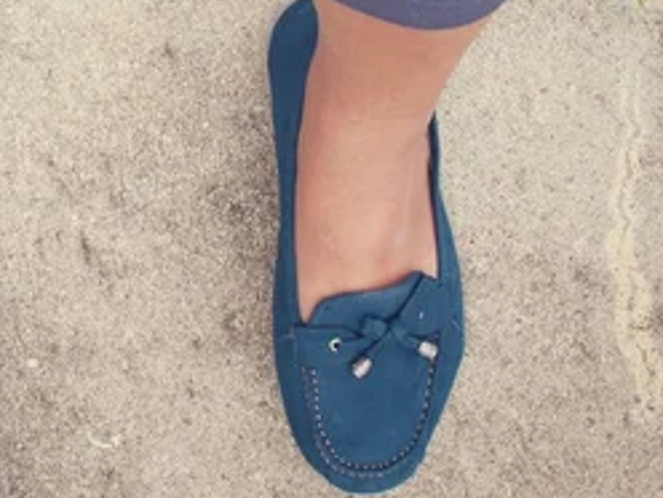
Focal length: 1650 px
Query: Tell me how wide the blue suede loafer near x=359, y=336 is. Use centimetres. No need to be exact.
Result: Something like 9 cm.
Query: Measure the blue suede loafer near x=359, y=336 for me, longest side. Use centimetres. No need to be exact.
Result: Probably 23 cm.
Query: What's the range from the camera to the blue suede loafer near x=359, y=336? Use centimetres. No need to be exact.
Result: It's roughly 79 cm from the lens.
